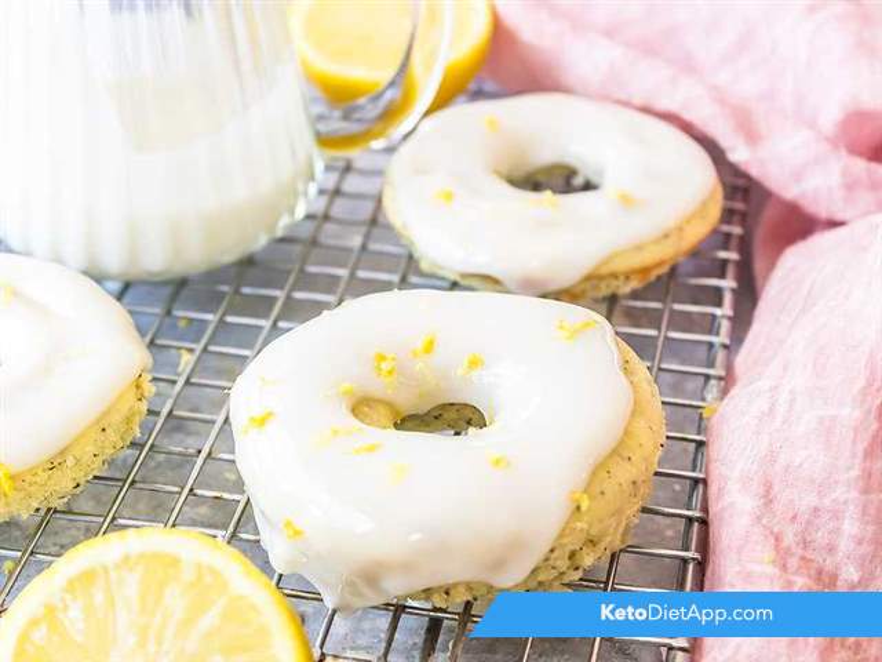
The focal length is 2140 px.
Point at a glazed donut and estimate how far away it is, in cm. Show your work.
Position in the image: (433, 480)
Edges: (239, 459), (660, 430)
Span in pixels = √((660 - 239)² + (459 - 430)²) = 422 px
Real span ≈ 7.7 cm
Depth = focal length × real span / span in pixels = 2140 × 7.7 / 422 = 39.0 cm
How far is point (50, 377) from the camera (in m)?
0.404
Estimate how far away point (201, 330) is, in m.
0.465
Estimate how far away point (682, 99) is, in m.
0.494
